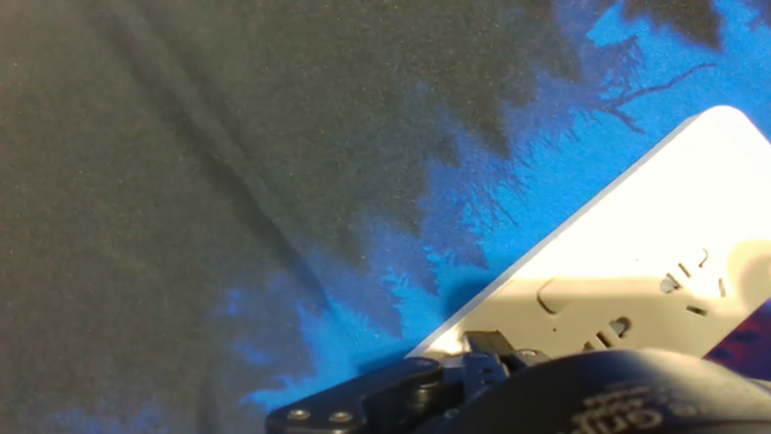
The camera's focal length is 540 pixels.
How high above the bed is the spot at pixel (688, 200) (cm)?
approximately 2.7 cm

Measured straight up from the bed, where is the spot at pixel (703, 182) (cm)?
approximately 2.7 cm

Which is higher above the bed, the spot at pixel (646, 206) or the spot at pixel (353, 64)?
the spot at pixel (646, 206)

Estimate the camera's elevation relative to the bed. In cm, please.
approximately 24.1 cm

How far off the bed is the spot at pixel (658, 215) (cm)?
approximately 2.7 cm

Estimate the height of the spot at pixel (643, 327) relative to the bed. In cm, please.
approximately 2.8 cm

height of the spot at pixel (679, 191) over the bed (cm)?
approximately 2.7 cm

